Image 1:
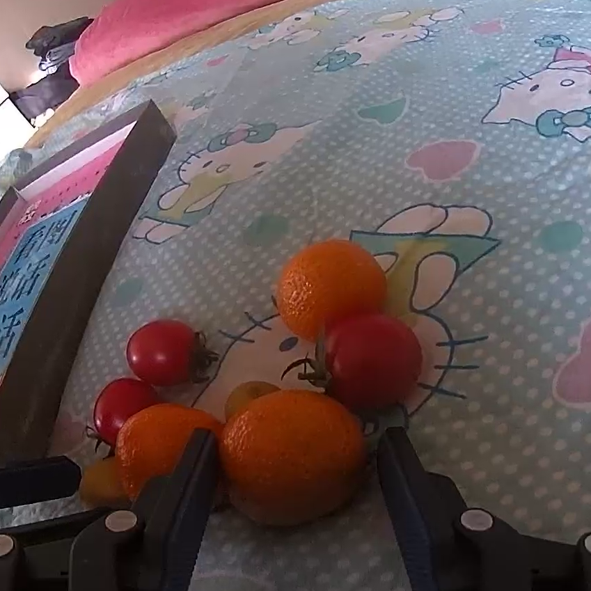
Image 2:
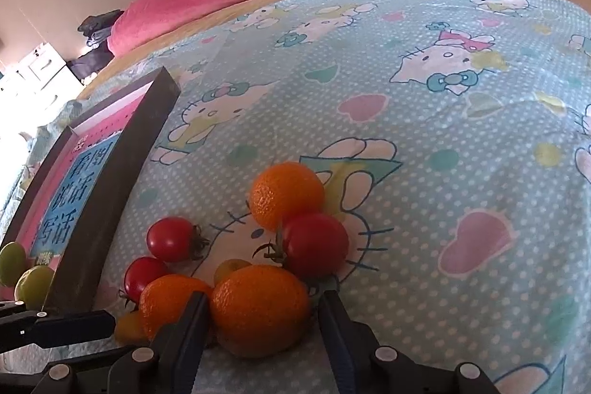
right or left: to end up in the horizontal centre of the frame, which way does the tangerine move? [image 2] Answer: right
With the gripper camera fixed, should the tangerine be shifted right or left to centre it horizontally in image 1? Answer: right
